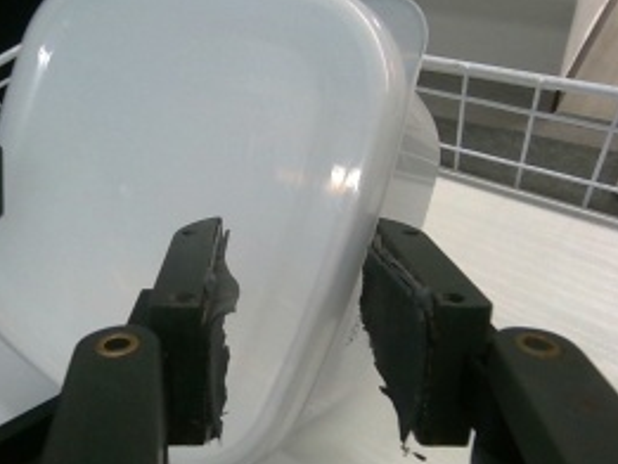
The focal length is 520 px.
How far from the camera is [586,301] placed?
0.187 metres

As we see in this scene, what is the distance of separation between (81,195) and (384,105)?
107 millimetres

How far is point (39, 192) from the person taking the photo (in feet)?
0.569

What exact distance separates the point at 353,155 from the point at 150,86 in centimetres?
8.1

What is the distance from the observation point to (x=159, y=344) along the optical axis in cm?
7.1

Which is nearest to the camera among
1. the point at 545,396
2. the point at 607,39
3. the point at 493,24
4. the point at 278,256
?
the point at 545,396

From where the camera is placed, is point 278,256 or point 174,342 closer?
point 174,342

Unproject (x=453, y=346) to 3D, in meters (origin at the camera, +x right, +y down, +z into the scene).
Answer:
(0.021, 0.017, 0.079)

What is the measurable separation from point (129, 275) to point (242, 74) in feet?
0.239

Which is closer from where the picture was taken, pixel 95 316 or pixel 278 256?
pixel 278 256

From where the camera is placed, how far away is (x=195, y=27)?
0.164 meters

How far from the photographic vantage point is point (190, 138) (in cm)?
16.0

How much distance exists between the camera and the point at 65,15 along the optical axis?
0.593 feet

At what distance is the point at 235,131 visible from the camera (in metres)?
0.154

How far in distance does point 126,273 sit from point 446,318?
0.114 meters

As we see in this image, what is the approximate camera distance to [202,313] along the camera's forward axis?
0.253 ft

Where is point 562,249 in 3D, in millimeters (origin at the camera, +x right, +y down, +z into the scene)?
(93, 7, 201)

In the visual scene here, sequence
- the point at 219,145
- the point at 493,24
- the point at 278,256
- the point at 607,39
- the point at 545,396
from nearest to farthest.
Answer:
the point at 545,396 → the point at 278,256 → the point at 219,145 → the point at 493,24 → the point at 607,39

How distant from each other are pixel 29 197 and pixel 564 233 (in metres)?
0.199

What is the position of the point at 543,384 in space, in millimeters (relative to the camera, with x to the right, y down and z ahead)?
(29, 19, 67)

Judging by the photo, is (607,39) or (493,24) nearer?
(493,24)

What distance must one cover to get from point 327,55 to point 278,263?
5.6 centimetres

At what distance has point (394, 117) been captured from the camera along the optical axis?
0.125 meters
